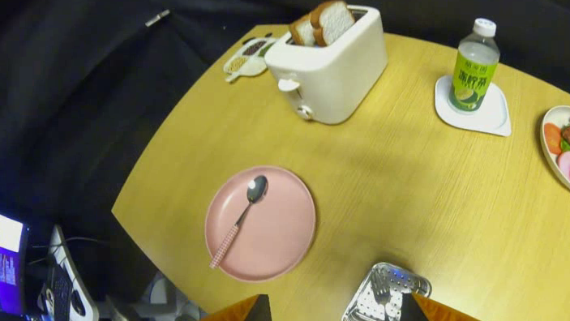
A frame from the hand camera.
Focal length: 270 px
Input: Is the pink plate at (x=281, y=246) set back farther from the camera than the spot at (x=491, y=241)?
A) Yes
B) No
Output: A)
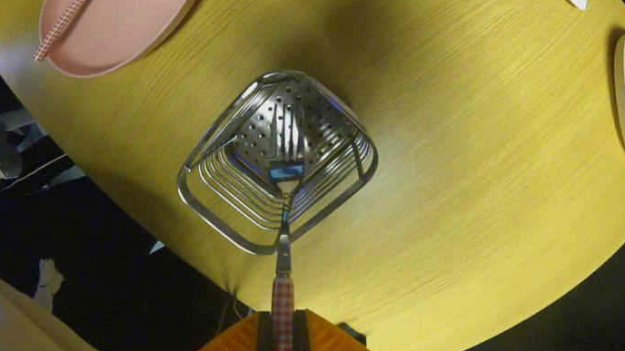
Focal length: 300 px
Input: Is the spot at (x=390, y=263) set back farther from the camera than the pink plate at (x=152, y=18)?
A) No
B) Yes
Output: B)
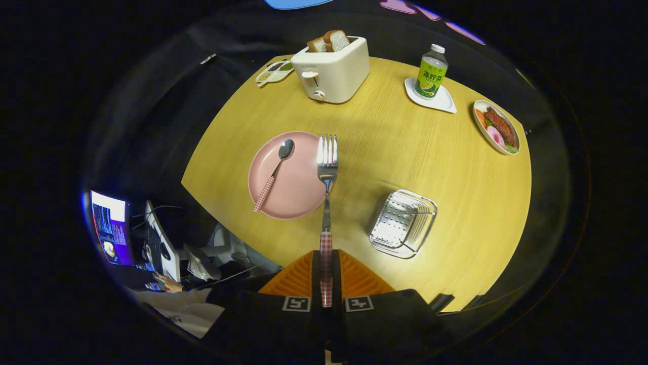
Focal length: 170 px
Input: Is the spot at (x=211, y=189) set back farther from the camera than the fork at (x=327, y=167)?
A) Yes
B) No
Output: A)
